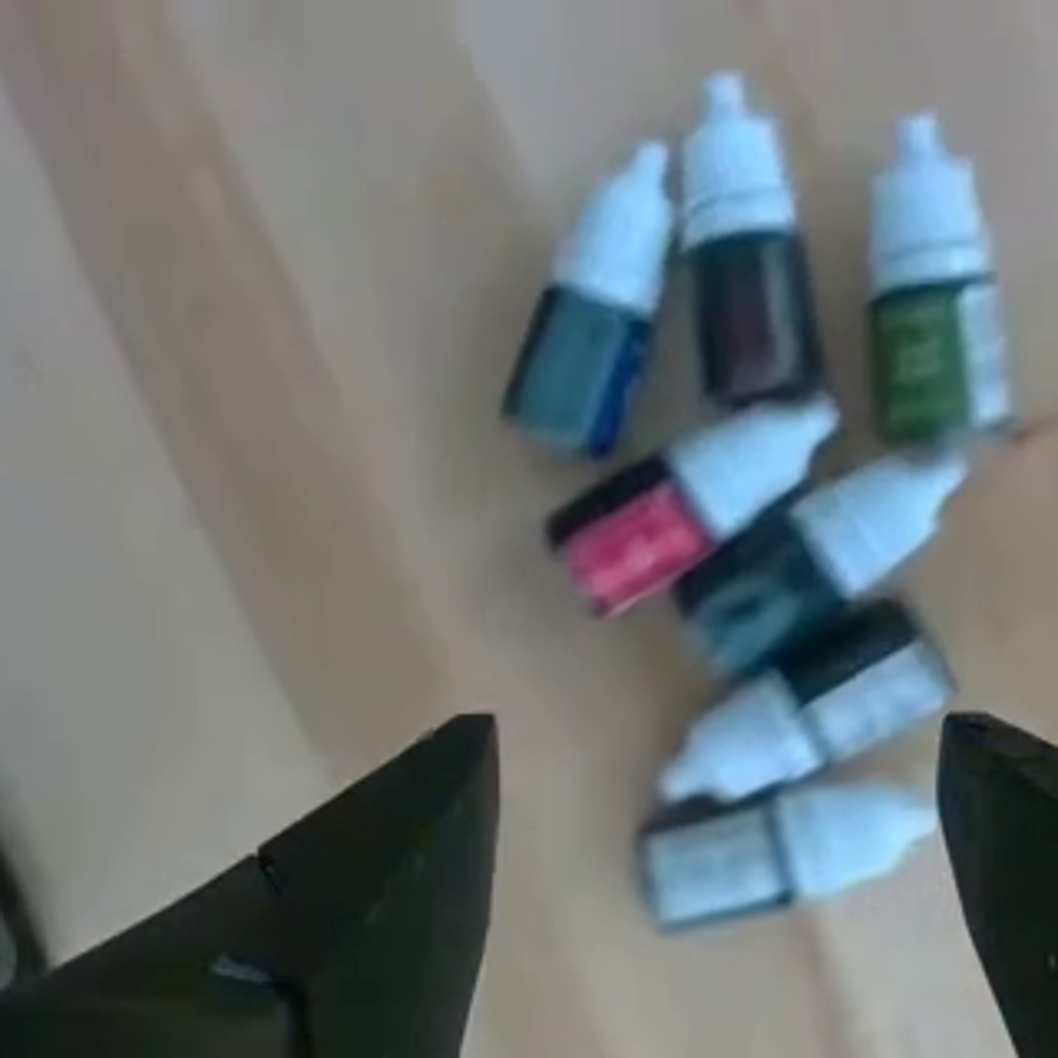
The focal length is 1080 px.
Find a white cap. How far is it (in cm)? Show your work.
Location: (735, 180)
Edges: (682, 160), (781, 160)
Size in the image = 781 - 682 = 99 px
True size ≈ 1.5 cm
Distance = focal length × true size / size in the image = 1080 × 1.5 / 99 = 16.4 cm
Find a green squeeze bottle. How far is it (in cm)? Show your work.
Location: (943, 391)
Edges: (920, 114), (945, 440)
Size in the image = √((945 - 920)² + (440 - 114)²) = 327 px
True size ≈ 4.9 cm
Distance = focal length × true size / size in the image = 1080 × 4.9 / 327 = 16.2 cm
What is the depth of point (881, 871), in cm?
17.0
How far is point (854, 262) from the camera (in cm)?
17.2
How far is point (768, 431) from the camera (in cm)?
16.4
